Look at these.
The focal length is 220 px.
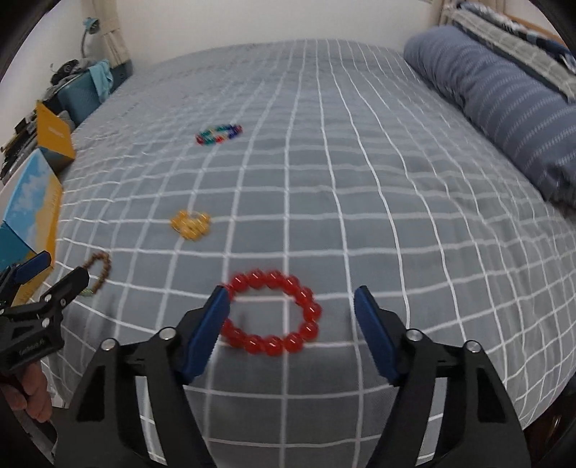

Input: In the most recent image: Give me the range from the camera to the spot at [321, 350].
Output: Around 132 mm.
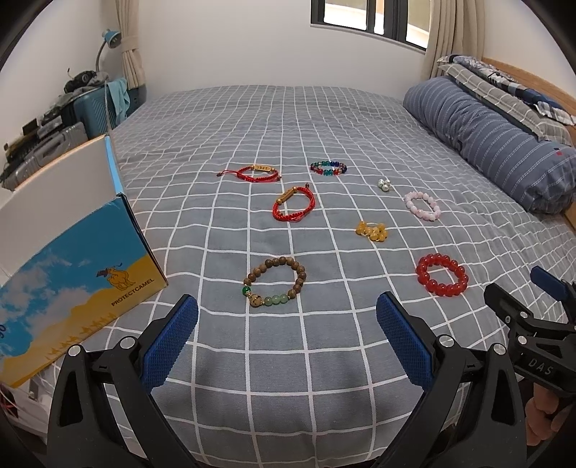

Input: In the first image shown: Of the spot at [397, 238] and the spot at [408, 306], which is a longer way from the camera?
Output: The spot at [397, 238].
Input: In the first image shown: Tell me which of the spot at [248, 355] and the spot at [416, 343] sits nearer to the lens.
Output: The spot at [416, 343].
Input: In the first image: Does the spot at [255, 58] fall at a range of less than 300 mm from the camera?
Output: No.
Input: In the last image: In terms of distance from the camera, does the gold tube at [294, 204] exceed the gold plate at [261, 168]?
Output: No.
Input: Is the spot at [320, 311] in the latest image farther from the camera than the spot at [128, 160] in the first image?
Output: No.
